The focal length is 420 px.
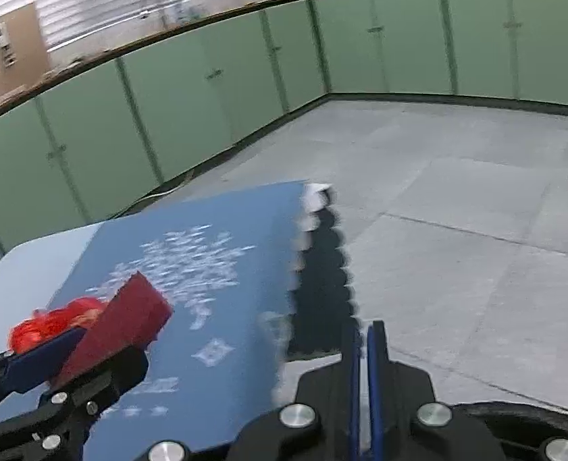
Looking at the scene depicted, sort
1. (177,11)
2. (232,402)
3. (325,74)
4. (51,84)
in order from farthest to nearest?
(325,74), (177,11), (51,84), (232,402)

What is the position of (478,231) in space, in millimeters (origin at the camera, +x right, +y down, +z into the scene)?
(574, 3, 1133)

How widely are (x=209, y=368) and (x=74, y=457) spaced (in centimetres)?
20.4

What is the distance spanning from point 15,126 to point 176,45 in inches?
34.50

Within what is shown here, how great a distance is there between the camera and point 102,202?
6.004 ft

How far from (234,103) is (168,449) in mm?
2275

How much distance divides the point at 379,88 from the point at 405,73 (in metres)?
0.219

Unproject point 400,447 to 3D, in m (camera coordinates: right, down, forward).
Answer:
(0.021, 0.042, 0.070)

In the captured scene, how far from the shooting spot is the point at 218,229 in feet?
1.609

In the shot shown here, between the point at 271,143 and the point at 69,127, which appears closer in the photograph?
the point at 69,127

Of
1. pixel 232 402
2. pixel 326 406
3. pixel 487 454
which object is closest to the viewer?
pixel 487 454

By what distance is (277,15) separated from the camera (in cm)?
225.5

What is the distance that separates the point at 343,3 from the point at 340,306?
86.28 inches

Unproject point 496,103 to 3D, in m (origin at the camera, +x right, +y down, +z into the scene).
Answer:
(1.104, -0.688, 1.913)

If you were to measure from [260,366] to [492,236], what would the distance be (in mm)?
1007

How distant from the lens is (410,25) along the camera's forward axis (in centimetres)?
201.8

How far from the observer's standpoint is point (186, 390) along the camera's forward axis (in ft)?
0.961

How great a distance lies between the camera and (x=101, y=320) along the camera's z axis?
0.188 metres

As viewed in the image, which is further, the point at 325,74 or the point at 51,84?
the point at 325,74

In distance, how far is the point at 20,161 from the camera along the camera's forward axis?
1506mm

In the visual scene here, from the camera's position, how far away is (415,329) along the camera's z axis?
2.984 ft

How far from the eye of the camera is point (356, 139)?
6.520 feet
